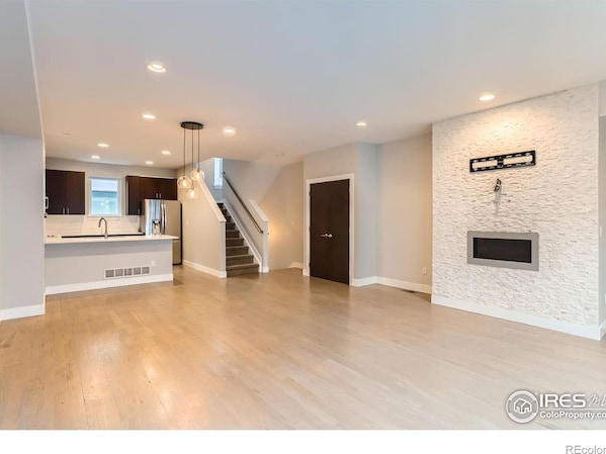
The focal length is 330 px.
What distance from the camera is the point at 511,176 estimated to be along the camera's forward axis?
4030 mm

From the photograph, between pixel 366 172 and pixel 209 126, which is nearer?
pixel 209 126

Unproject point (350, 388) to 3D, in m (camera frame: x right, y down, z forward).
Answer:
(0.36, 1.22, 2.46)

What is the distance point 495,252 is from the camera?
13.8 feet

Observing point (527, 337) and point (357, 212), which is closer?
point (527, 337)

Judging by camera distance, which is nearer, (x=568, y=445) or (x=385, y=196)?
(x=568, y=445)

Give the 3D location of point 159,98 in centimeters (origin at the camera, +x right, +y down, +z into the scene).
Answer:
(-167, -150, 382)

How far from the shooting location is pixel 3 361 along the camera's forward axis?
2958 mm

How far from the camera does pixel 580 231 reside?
3.52 metres

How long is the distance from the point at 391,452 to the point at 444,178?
3846 millimetres

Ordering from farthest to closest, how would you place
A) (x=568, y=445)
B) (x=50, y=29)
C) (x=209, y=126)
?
(x=209, y=126) → (x=50, y=29) → (x=568, y=445)

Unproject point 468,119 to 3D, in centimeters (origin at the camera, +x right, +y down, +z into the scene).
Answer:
(225, -145, 440)

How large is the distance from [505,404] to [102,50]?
4.11 m

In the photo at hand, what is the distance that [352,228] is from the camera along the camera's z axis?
618cm

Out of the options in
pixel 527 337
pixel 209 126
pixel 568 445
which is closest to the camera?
pixel 568 445

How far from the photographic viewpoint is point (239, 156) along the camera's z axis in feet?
24.4

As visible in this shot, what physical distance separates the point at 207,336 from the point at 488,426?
2.68 metres

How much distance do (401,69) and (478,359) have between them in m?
2.80

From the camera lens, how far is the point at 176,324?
398 centimetres

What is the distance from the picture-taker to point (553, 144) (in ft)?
12.1

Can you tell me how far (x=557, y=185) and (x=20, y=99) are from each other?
18.2 feet

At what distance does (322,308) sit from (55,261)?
183 inches

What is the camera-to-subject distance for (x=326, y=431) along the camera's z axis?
196cm
